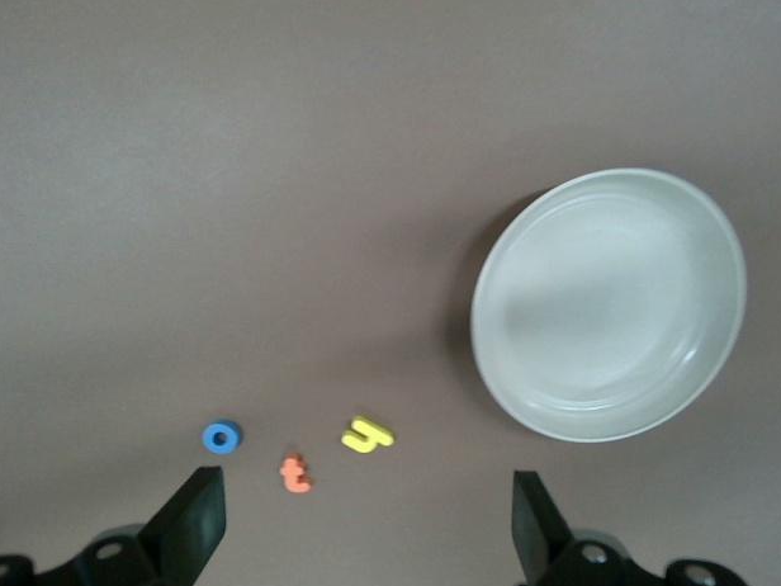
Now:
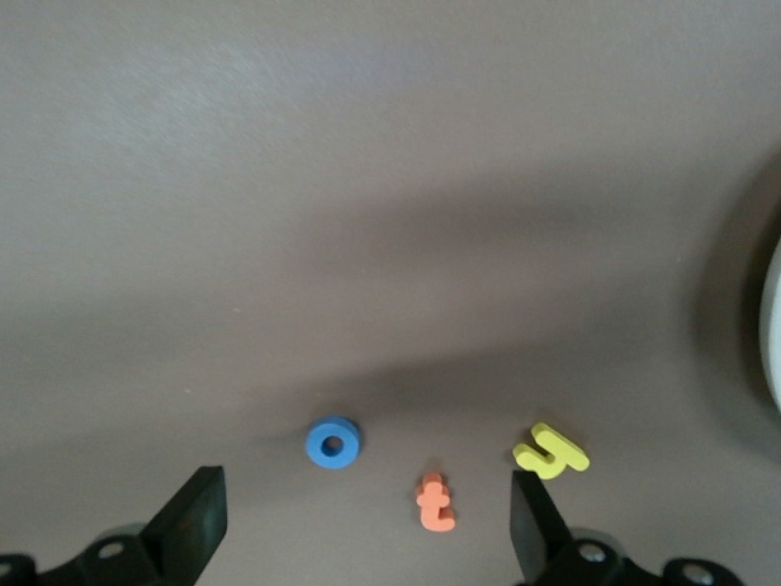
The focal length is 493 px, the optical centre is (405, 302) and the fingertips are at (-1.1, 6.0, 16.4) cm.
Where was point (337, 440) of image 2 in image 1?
[223, 435]
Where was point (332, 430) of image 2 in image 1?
[220, 428]
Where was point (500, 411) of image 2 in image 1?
[331, 409]
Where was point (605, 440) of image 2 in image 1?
[401, 423]
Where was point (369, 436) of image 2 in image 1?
[246, 431]
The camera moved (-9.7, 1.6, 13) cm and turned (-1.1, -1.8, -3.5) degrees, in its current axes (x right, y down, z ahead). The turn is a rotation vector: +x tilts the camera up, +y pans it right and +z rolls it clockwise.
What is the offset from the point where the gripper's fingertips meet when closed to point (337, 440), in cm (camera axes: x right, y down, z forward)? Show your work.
Same point in image 1: (223, 435)
Lens distortion: small
With the camera's turn undone = (223, 435) rotated by (1.1, 1.8, 3.5) degrees = (234, 413)
Shift in x = 234 − 337 = -103 px
Pixels from centre = 234 − 405 = -171 px
Depth = (focal length × move right − pixels from centre × move ahead) / shift = (493 × (-9.7) − (-171) × 13) / (-103) = (-4782.1 − (-2223)) / (-103) = -2559.1 / (-103) = 24.8 cm
Right of the camera = (x − centre x) × depth / focal length = (337 − 405) × 24.8 / 493 = -3.4 cm
Down from the camera = (y − centre y) × depth / focal length = (440 − 302) × 24.8 / 493 = 6.9 cm
From the fingertips = (right, down, depth) − fingertips = (-3.4, 6.9, 24.8) − (-1.1, 6.0, 16.4) = (-2.3, 0.9, 8.4) cm
Would closing now pinch that exact spot? no
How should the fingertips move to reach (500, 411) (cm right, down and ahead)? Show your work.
Same point in image 1: (331, 409)
Lens distortion: small
With the camera's turn undone = (331, 409) rotated by (1.1, 1.8, 3.5) degrees = (341, 394)
Shift in x = 341 − 500 = -159 px
Pixels from centre = 341 − 405 = -64 px
Depth = (focal length × move right − pixels from centre × move ahead) / shift = (493 × (-9.7) − (-64) × 13) / (-159) = (-4782.1 − (-832)) / (-159) = -3950.1 / (-159) = 24.8 cm
Right of the camera = (x − centre x) × depth / focal length = (500 − 405) × 24.8 / 493 = 4.8 cm
Down from the camera = (y − centre y) × depth / focal length = (411 − 302) × 24.8 / 493 = 5.5 cm
From the fingertips = (right, down, depth) − fingertips = (4.8, 5.5, 24.8) − (-1.1, 6.0, 16.4) = (5.9, -0.5, 8.4) cm
Would closing now pinch that exact spot? no
